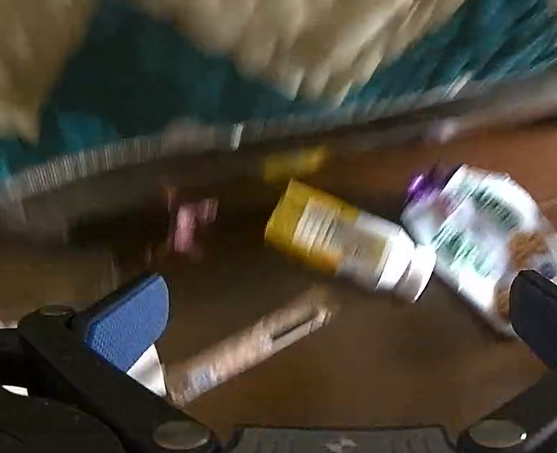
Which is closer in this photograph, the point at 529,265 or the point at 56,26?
the point at 56,26

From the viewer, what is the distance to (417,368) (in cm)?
42.1

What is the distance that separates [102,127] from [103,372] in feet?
0.622

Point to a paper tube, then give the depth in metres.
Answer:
(252,345), 0.433 metres

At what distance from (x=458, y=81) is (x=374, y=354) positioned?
0.242 m

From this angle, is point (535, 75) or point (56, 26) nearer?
point (56, 26)

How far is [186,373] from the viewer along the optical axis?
0.426 m

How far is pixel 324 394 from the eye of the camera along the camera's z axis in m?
0.419

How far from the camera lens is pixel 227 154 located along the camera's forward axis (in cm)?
37.4

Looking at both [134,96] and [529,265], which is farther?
[529,265]

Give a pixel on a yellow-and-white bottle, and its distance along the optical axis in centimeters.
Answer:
(345, 247), 41.4 centimeters

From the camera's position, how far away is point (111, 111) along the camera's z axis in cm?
23.4

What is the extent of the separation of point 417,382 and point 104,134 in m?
0.308

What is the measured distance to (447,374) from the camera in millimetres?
418

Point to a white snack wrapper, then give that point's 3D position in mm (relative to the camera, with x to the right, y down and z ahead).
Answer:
(481, 235), at (167, 11, 426)

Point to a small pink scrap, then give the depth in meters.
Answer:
[183,227], 0.437 meters

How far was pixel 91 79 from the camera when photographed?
203mm

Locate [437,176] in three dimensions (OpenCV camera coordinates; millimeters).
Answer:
(128, -39, 423)

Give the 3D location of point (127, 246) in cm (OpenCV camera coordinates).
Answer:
(-12.7, 1.9, 44.3)

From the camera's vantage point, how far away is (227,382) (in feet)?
1.397

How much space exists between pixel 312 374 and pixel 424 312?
10.5 cm
